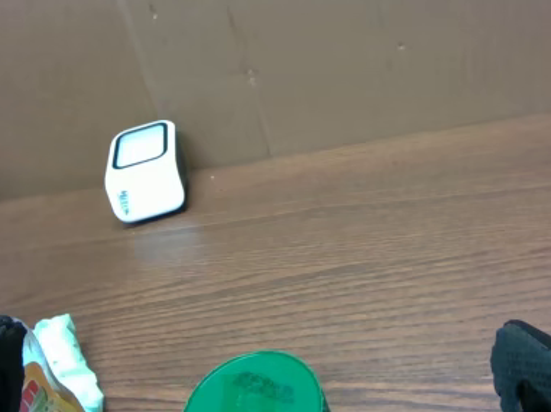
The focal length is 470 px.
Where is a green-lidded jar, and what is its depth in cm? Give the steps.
Pixel: (259, 395)
Edges: (193, 391), (323, 391)
Apparent size = 323 − 193 = 130 px
Real size ≈ 6.2 cm
Depth = focal length × real size ÷ apparent size = 470 × 6.2 ÷ 130 = 22.4 cm
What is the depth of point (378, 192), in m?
0.501
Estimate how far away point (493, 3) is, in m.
0.523
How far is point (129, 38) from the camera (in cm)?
62.5
